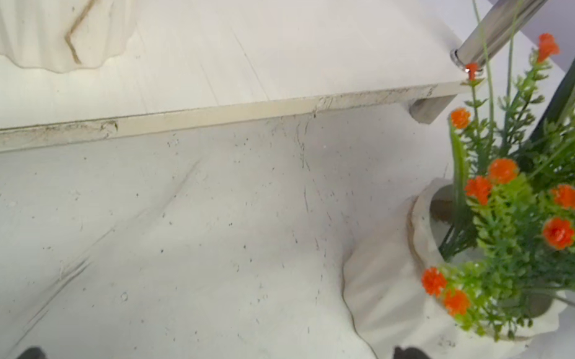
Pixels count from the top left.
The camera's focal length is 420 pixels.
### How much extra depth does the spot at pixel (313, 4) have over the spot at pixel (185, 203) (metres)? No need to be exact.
0.07 meters

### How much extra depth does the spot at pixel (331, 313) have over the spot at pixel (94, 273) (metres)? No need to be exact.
0.05 meters

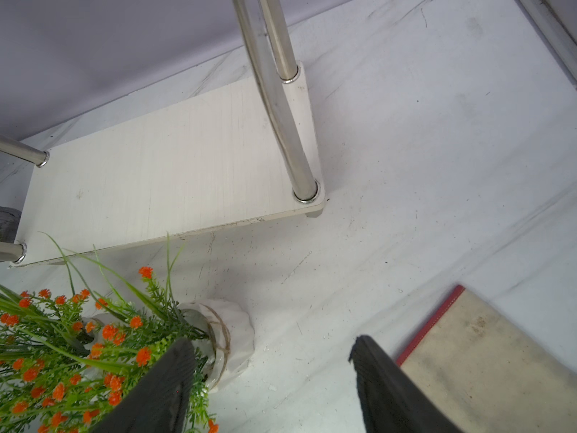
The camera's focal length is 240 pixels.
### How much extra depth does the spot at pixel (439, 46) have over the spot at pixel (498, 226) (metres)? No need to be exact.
0.08 meters

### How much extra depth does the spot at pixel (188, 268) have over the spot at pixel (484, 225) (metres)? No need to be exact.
0.07 meters

